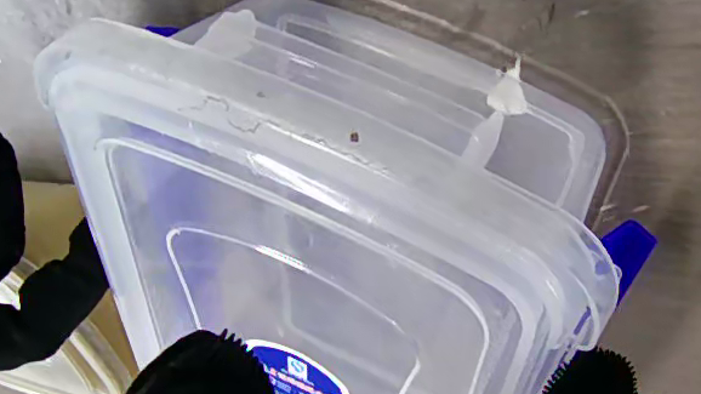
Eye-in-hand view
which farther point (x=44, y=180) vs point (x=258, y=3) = point (x=44, y=180)
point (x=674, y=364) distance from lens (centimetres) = 21.4
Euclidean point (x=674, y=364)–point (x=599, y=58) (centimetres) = 11.4
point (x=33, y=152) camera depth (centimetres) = 35.4
